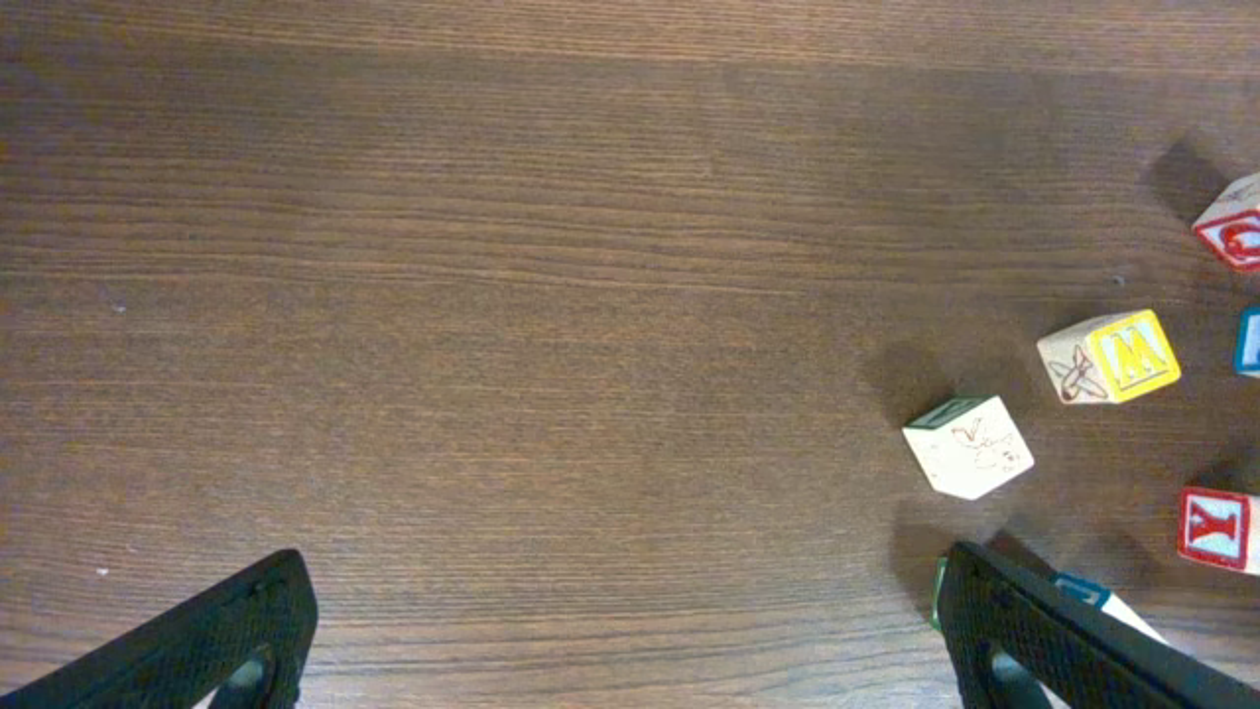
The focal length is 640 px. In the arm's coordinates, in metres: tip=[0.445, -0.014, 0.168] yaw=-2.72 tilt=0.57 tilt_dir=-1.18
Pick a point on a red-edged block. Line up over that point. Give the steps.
Red-edged block: at (1217, 542)
Going straight down, the gripper lands at: (618, 481)
Gap right in the image ≈ 0.247 m
Gap up in the image ≈ -0.021 m
Image right, in the arm's axes = (cos(yaw), sin(yaw)) = (cos(-2.72), sin(-2.72)) = (-0.912, -0.409)
Image up, in the arm's axes = (-sin(yaw), cos(yaw)) = (0.409, -0.912)
Move = gap right · image right + gap up · image up = 0.247 · (-0.912, -0.409) + (-0.021) · (0.409, -0.912) = (-0.234, -0.082) m
Goal = tip + move = (0.445, -0.014) + (-0.234, -0.082) = (0.211, -0.096) m
Length of the move = √((-0.234)² + (-0.082)²) = 0.248 m
Lined up before moving (within 0.02 m)? 0.248 ≥ 0.02, so no
